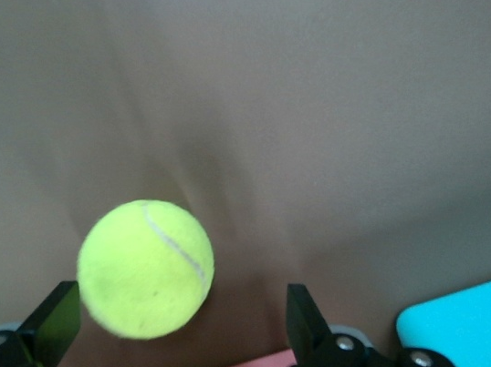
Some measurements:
[INFO] object width the yellow-green tennis ball at (145, 259): 0.066 m
[INFO] depth of the yellow-green tennis ball at (145, 259): 0.157 m
